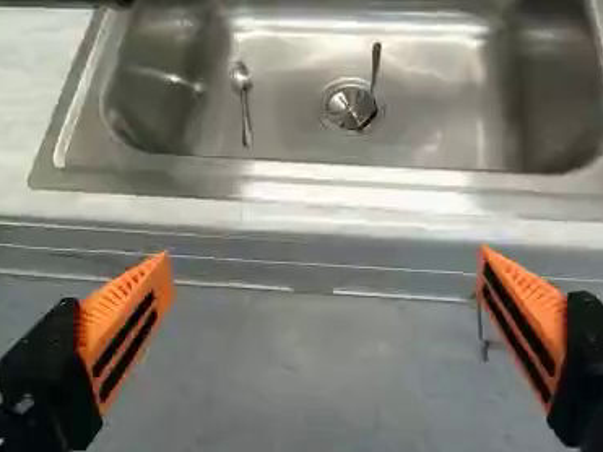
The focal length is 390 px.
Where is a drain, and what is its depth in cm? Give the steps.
Pixel: (351, 108)
Edges: (324, 105), (377, 105)
Size in the image = 377 - 324 = 53 px
Physical size ≈ 8.8 cm
Depth = focal length × physical size / size in the image = 390 × 8.8 / 53 = 64.8 cm
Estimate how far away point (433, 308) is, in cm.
115.4
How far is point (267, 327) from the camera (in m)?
1.151
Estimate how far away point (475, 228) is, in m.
0.359
